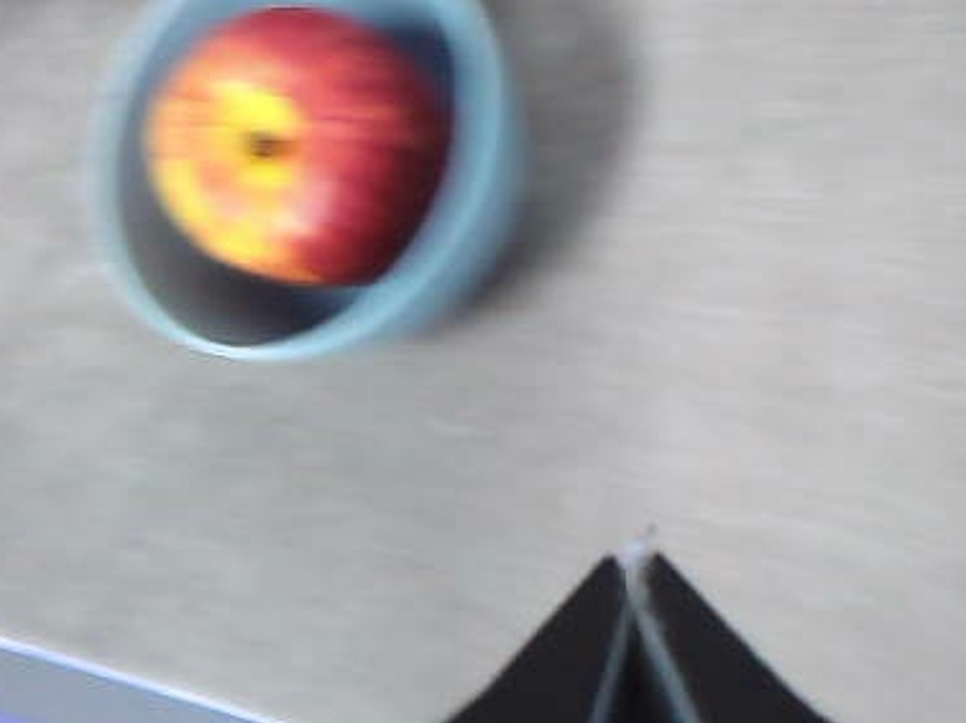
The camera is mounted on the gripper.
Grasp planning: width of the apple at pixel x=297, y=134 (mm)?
80 millimetres

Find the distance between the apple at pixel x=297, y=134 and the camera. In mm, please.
About 289 millimetres from the camera.

